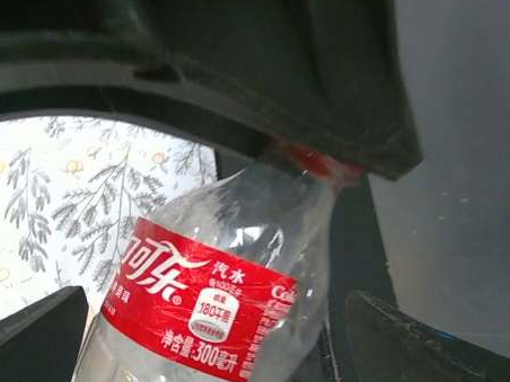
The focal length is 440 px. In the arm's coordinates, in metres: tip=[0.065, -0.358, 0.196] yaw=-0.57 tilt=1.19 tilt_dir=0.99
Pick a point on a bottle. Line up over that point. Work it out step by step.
Bottle: at (217, 303)
Going straight down, the gripper lands at: (215, 299)
Error right in the image ~ 0.000 m
Error up in the image ~ -0.009 m
Image right, in the arm's axes = (cos(yaw), sin(yaw)) = (cos(-0.57), sin(-0.57)) = (0.842, -0.540)
Image up, in the arm's axes = (-sin(yaw), cos(yaw)) = (0.540, 0.842)
Move = error right * image right + error up * image up = 0.000 * (0.842, -0.540) + (-0.009) * (0.540, 0.842) = (-0.005, -0.008) m
Target = tip + move = (0.065, -0.358) + (-0.005, -0.008) = (0.060, -0.366) m
Length of the move = sqrt((-0.005)**2 + (-0.008)**2) = 0.009 m
Lined up to begin with (within 0.02 m)? 0.009 < 0.02, so yes
